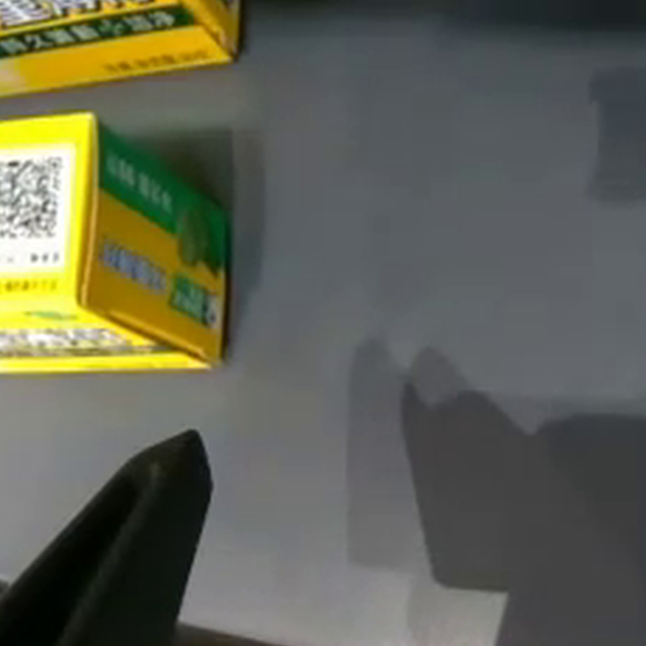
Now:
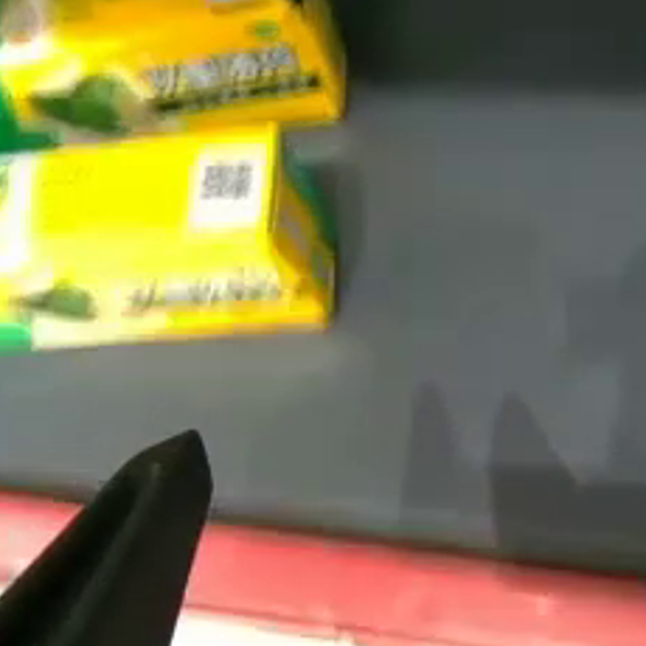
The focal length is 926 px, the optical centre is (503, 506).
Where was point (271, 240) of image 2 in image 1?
[86, 285]
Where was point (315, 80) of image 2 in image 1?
[181, 11]
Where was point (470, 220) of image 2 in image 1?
[408, 218]
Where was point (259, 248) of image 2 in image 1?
[70, 298]
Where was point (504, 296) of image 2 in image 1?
[452, 335]
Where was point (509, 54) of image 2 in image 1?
out of view
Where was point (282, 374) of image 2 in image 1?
[155, 435]
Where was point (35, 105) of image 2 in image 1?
out of view
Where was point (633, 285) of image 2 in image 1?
[636, 326]
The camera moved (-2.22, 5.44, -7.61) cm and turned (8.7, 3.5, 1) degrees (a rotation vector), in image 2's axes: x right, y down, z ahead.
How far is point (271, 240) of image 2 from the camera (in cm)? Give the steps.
Match in image 1: (86, 285)
Lens distortion: small
Corrected for the turn = (86, 285) rotated by (-8.7, -3.5, -1) degrees = (24, 433)
Shift in x = 24 - 271 = -247 px
Pixels from centre = 24 - 503 = -479 px
Depth = (focal length * move right - pixels from centre * move ahead) / shift = (926 * (-2.22) - (-479) * (-7.61)) / (-247) = (-2055.72 - 3645.19) / (-247) = -5700.91 / (-247) = 23.1 cm
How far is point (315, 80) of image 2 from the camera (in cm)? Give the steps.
Match in image 1: (181, 11)
Lens distortion: small
Corrected for the turn = (181, 11) rotated by (-8.7, -3.5, -1) degrees = (133, 176)
Shift in x = 133 - 315 = -182 px
Pixels from centre = 133 - 503 = -370 px
Depth = (focal length * move right - pixels from centre * move ahead) / shift = (926 * (-2.22) - (-370) * (-7.61)) / (-182) = (-2055.72 - 2815.7) / (-182) = -4871.42 / (-182) = 26.8 cm
